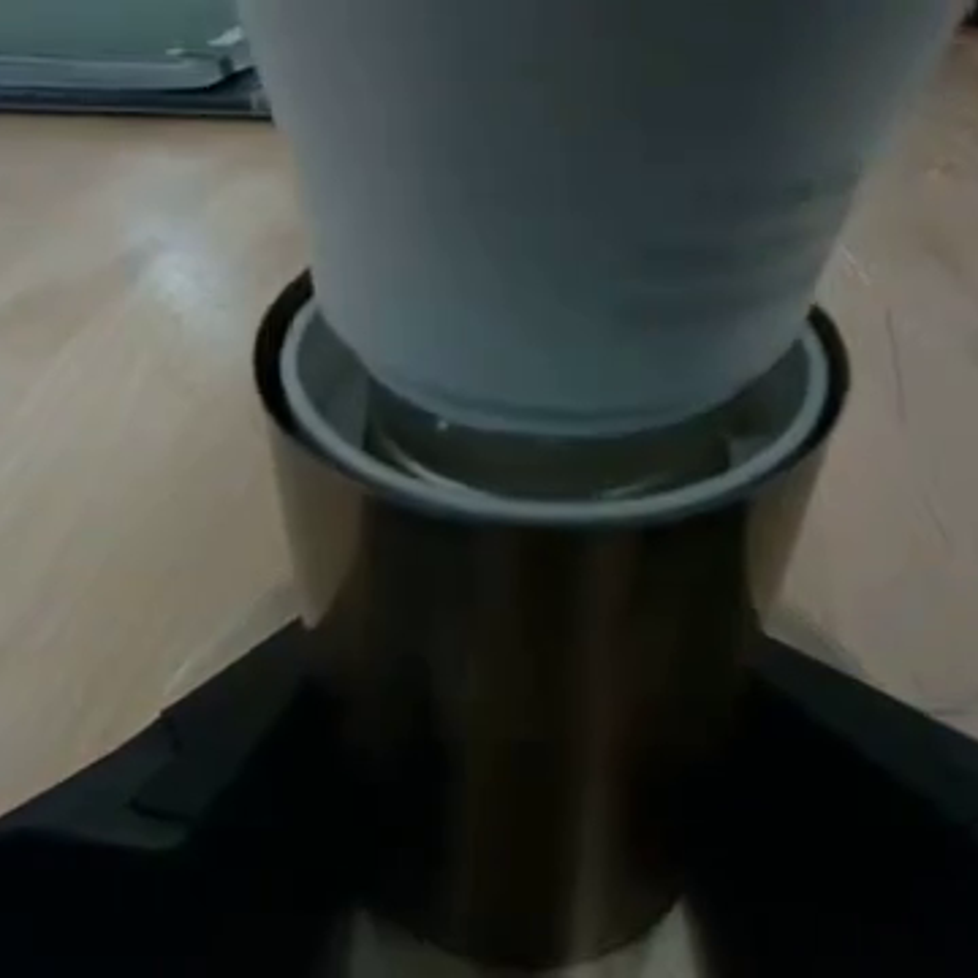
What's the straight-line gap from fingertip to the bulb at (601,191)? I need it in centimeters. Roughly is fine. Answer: 7 centimeters
